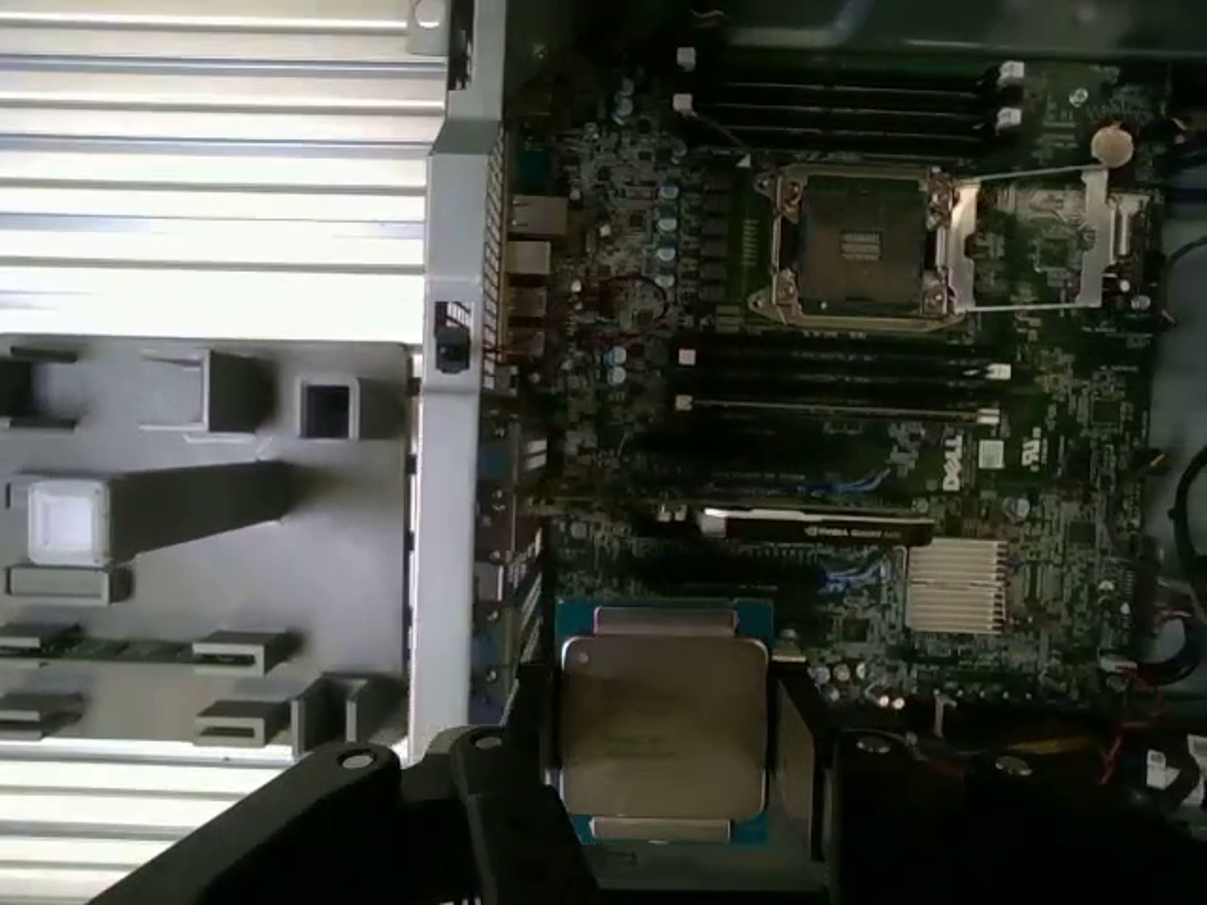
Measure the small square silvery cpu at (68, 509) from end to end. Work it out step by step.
Real size ~ 2.8 cm
Edge pixels: (68, 479), (68, 566)
Size in pixels = 566 - 479 = 87 px
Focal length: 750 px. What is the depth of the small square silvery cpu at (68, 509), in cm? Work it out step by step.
Depth = focal length * real size / size in pixels = 750 * 2.8 / 87 = 24.1 cm
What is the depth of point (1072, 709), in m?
0.359
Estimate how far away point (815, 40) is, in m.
0.344
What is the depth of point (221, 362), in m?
0.345
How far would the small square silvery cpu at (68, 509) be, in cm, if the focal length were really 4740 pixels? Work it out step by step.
Depth = focal length * real size / size in pixels = 4740 * 2.8 / 87 = 152.6 cm
